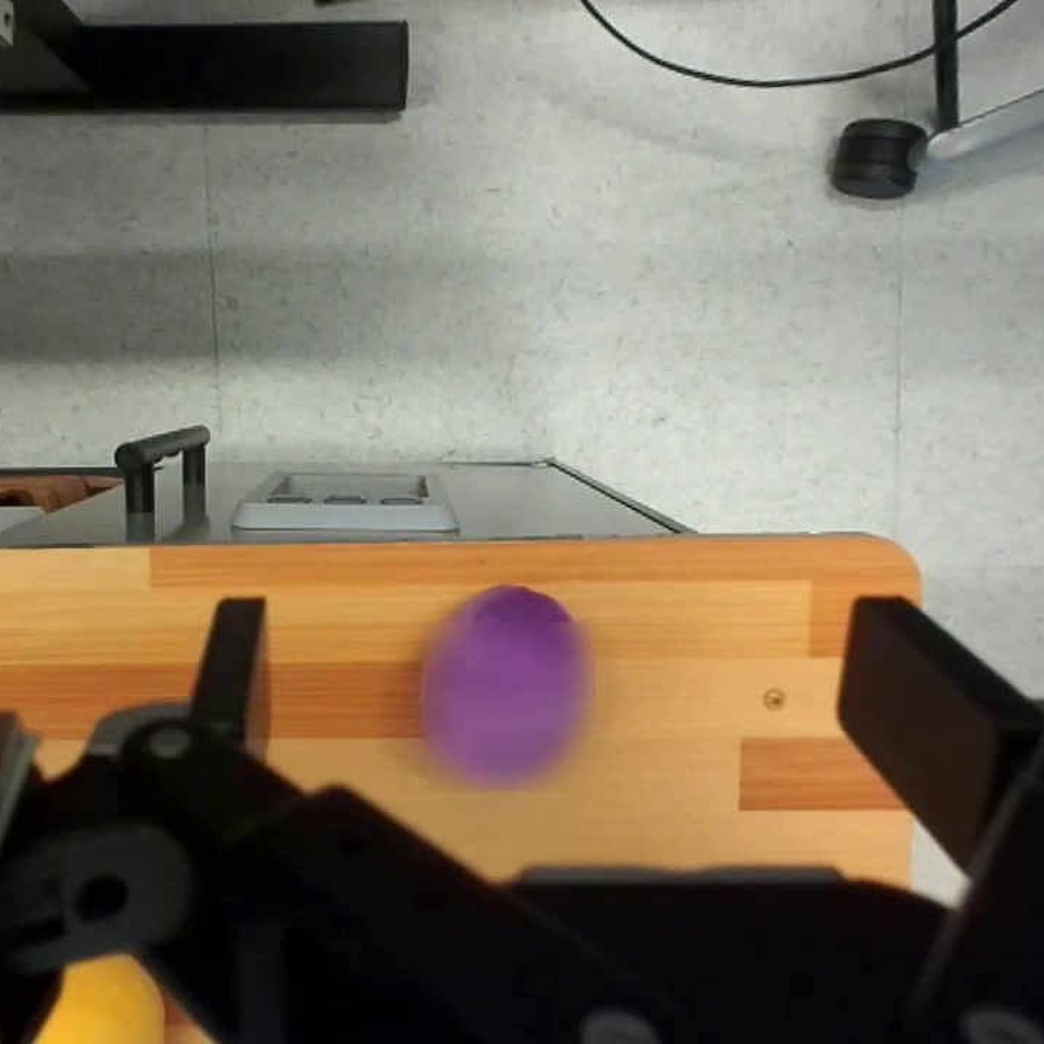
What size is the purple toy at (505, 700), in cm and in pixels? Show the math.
Real span ≈ 7.4 cm
Edge pixels: (505, 586), (505, 782)
Span in the image = 782 − 586 = 196 px
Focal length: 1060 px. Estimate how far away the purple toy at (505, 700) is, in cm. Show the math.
Depth = focal length × real span / span in the image = 1060 × 7.4 / 196 = 40.0 cm
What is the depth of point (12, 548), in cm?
41.4
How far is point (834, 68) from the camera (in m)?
0.92
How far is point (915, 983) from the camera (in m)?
0.08
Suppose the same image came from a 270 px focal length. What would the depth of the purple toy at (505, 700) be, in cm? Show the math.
Depth = focal length × real span / span in the image = 270 × 7.4 / 196 = 10.2 cm
